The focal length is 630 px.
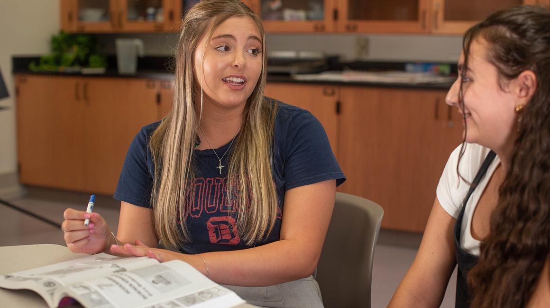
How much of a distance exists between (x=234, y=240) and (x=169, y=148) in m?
0.28

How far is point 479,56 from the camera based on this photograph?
3.49 feet

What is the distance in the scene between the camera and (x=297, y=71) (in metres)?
3.78

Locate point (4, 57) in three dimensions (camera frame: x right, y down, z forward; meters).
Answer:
(-1.82, -0.65, 4.25)

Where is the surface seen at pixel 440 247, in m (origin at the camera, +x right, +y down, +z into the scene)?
(0.33, 0.19, 1.27)

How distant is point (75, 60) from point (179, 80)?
123 inches

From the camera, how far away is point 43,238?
3422 millimetres

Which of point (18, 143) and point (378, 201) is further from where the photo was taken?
point (18, 143)

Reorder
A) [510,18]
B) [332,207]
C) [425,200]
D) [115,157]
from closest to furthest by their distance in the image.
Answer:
1. [510,18]
2. [332,207]
3. [425,200]
4. [115,157]

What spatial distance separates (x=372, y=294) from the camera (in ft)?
8.71

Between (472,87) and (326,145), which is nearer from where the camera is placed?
(472,87)

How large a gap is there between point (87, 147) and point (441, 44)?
2.35 meters

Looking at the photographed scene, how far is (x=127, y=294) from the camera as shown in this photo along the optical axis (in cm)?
97

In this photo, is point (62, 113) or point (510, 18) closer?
point (510, 18)

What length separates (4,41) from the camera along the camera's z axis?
13.9ft

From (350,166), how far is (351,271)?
2.03 meters

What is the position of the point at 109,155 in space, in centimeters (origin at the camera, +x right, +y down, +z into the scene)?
(-107, 1, 409)

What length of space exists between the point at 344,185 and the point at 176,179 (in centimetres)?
212

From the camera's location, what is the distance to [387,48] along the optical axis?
13.0 feet

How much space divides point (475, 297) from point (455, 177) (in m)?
0.25

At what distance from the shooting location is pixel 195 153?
1564mm

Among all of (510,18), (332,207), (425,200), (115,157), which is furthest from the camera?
(115,157)

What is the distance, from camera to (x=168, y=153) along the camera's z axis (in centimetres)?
154
